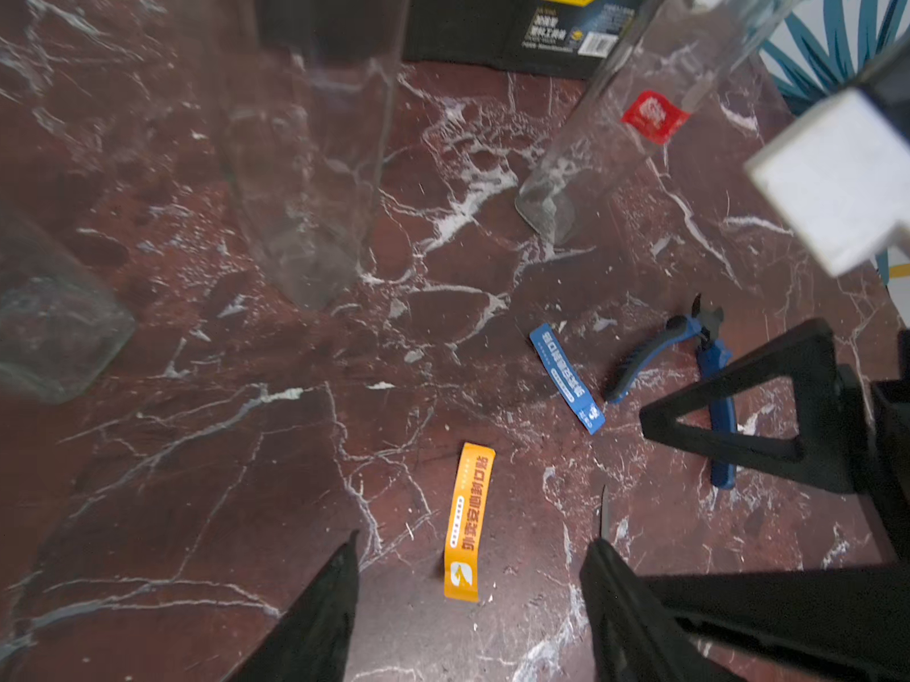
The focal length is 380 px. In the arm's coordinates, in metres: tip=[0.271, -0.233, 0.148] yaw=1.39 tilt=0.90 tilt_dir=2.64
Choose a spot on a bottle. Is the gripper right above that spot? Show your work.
Bottle: at (684, 44)
Going straight down, the gripper lands at: (382, 524)
Gap right in the image ~ 0.101 m
Gap up in the image ~ 0.200 m
Image right, in the arm's axes = (cos(yaw), sin(yaw)) = (cos(1.39), sin(1.39)) = (0.180, 0.984)
Image up, in the arm's axes = (-sin(yaw), cos(yaw)) = (-0.984, 0.180)
Move = gap right * image right + gap up * image up = 0.101 * (0.180, 0.984) + 0.200 * (-0.984, 0.180) = (-0.179, 0.135) m
New position = tip + move = (0.271, -0.233) + (-0.179, 0.135) = (0.092, -0.098) m
Distance to move = sqrt((-0.179)**2 + 0.135**2) = 0.224 m
Lined up (within 0.02 m)? 0.224 >= 0.02, so no
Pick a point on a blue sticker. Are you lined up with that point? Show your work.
Blue sticker: at (547, 346)
Going straight down, the gripper lands at: (382, 524)
Gap right in the image ~ 0.111 m
Gap up in the image ~ 0.109 m
Image right, in the arm's axes = (cos(yaw), sin(yaw)) = (cos(1.39), sin(1.39)) = (0.180, 0.984)
Image up, in the arm's axes = (-sin(yaw), cos(yaw)) = (-0.984, 0.180)
Move = gap right * image right + gap up * image up = 0.111 * (0.180, 0.984) + 0.109 * (-0.984, 0.180) = (-0.087, 0.129) m
New position = tip + move = (0.271, -0.233) + (-0.087, 0.129) = (0.184, -0.104) m
Distance to move = sqrt((-0.087)**2 + 0.129**2) = 0.156 m
Lined up (within 0.02 m)? 0.156 >= 0.02, so no
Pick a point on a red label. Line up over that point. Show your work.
Red label: at (657, 119)
Going straight down, the gripper lands at: (382, 524)
Gap right in the image ~ 0.112 m
Gap up in the image ~ 0.190 m
Image right, in the arm's axes = (cos(yaw), sin(yaw)) = (cos(1.39), sin(1.39)) = (0.180, 0.984)
Image up, in the arm's axes = (-sin(yaw), cos(yaw)) = (-0.984, 0.180)
Move = gap right * image right + gap up * image up = 0.112 * (0.180, 0.984) + 0.190 * (-0.984, 0.180) = (-0.167, 0.144) m
New position = tip + move = (0.271, -0.233) + (-0.167, 0.144) = (0.104, -0.089) m
Distance to move = sqrt((-0.167)**2 + 0.144**2) = 0.221 m
Already lined up (within 0.02 m)? 0.221 >= 0.02, so no
